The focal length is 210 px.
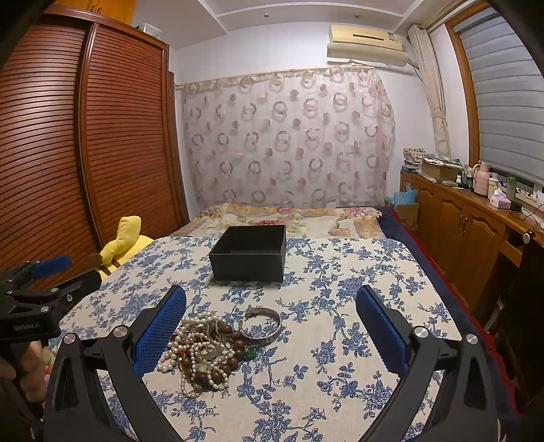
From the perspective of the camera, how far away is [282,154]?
2.09 m

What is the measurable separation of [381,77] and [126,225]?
2.53 metres

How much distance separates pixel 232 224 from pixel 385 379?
1290 millimetres

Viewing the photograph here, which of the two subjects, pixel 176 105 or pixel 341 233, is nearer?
pixel 341 233

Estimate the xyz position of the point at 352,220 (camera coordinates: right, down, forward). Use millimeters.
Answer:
(528, -56, 1291)

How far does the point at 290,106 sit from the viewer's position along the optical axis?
6.167 ft

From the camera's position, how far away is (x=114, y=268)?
581mm

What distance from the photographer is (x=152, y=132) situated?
1072 millimetres

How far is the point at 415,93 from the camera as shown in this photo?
153.2cm

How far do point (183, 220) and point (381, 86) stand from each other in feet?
7.67

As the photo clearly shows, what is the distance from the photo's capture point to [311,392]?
0.17m

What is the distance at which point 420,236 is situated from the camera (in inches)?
61.13

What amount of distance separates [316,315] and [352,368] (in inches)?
4.01

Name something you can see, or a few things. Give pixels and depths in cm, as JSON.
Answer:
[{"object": "blue-flowered cream tablecloth", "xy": [340, 340], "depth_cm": 23.1}]

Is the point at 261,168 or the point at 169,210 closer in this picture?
the point at 169,210

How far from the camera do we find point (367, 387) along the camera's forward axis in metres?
0.16

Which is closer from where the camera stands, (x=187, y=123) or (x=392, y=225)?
(x=392, y=225)

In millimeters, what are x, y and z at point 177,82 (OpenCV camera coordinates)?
(-1138, -1787, 1888)
